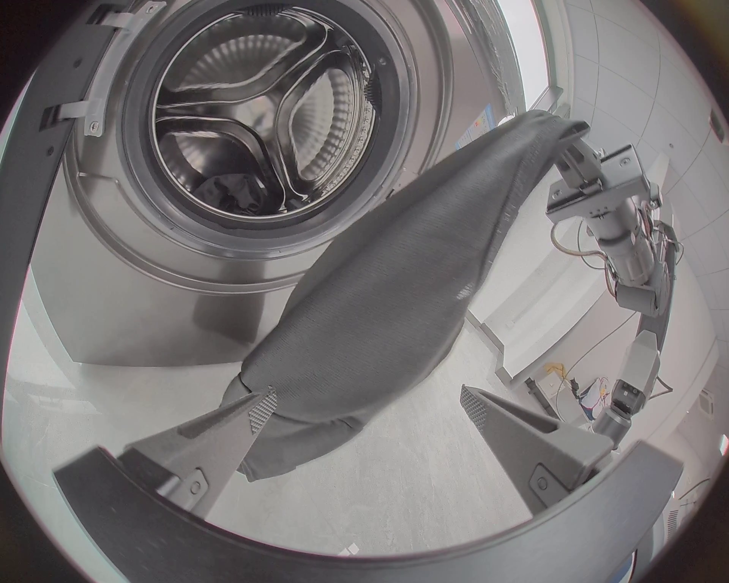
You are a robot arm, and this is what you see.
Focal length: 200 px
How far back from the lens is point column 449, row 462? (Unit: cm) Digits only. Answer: 42.5
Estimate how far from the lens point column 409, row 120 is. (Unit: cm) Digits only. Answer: 20.3
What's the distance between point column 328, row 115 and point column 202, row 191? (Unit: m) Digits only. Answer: 0.354
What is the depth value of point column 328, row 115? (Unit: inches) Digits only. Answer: 15.0
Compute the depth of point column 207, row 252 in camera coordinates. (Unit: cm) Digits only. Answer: 20.3
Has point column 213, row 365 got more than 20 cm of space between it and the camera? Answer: yep
